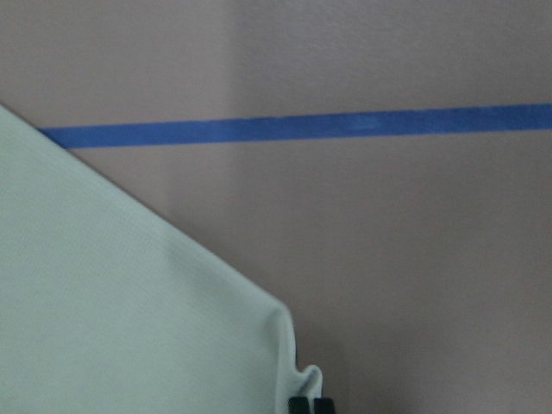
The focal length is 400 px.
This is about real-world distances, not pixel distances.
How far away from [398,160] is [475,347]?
85 mm

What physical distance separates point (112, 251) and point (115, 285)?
16 millimetres

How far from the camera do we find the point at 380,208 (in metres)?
0.17

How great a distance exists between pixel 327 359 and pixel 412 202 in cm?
7.9

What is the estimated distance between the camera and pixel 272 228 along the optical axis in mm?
175

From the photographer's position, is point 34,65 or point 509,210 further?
point 34,65

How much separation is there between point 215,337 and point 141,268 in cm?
4.7

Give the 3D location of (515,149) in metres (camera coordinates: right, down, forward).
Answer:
(0.095, -0.022, 0.159)

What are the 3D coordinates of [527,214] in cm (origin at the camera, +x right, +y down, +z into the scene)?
(10.1, 0.3, 16.1)

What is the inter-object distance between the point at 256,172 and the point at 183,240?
46 mm

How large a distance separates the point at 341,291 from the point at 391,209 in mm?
42

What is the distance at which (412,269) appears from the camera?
0.554ft

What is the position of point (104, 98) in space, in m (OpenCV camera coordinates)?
(-0.078, -0.049, 0.181)

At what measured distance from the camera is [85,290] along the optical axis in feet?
0.62

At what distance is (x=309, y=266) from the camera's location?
17.5cm

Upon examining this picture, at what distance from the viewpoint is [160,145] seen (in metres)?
0.18

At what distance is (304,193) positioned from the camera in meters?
0.17

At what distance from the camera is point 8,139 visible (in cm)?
18.8

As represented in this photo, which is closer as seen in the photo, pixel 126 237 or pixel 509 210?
pixel 509 210

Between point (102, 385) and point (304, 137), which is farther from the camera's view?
point (102, 385)

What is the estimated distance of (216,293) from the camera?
18.1 cm
